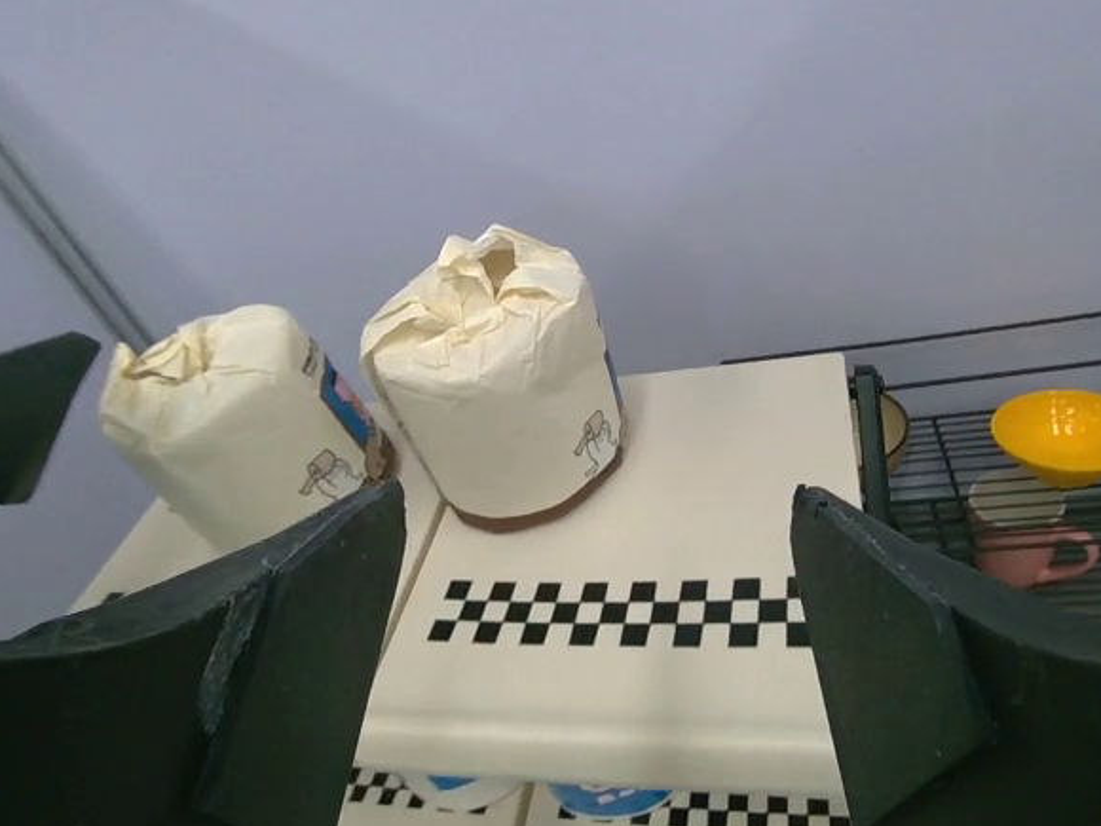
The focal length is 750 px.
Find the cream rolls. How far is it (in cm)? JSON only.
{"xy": [232, 420], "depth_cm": 36.0}
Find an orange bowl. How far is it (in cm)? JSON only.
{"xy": [1071, 431], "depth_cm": 69.0}
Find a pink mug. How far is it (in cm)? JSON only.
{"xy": [1029, 549], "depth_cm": 68.7}
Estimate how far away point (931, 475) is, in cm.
78.2
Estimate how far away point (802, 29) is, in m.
0.594
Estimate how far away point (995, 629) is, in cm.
7.4
